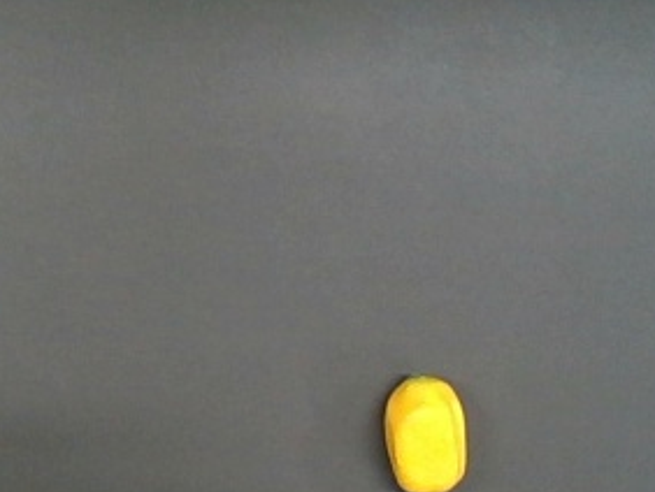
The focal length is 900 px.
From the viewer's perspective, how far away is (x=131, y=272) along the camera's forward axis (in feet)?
1.934

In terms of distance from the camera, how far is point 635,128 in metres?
0.610

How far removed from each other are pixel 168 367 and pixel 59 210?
12.9cm

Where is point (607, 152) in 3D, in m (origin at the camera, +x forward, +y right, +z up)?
(0.610, 0.181, 0.061)

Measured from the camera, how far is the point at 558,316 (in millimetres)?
616

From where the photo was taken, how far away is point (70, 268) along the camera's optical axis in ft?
1.922

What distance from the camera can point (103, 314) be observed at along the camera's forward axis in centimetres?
59.0

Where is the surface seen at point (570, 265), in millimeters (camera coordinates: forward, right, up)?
(613, 159, -14)

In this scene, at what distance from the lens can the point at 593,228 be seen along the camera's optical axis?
24.13 inches

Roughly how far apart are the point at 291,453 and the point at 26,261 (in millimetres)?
222

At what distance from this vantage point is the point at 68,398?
0.592 metres

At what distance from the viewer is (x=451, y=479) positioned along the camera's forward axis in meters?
0.586

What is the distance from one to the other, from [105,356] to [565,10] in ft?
1.235

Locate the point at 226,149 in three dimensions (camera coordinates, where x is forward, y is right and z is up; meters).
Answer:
(0.589, -0.067, 0.063)

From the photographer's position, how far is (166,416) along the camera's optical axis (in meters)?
0.599

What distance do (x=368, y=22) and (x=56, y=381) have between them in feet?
1.035

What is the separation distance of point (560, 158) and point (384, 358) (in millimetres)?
175

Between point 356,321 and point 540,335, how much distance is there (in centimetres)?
12.3
